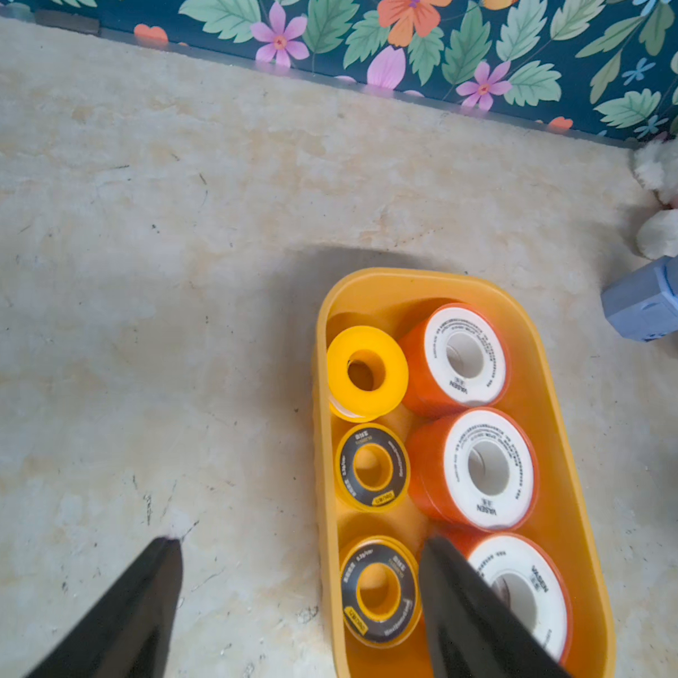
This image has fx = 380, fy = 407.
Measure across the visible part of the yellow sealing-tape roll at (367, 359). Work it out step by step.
Real span ≈ 6.0 cm
Opposite edges: (363, 325), (371, 420)
Span in pixels = √((371 - 363)² + (420 - 325)²) = 95 px
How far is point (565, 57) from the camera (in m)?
0.422
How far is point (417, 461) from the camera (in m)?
0.261
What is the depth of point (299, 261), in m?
0.323
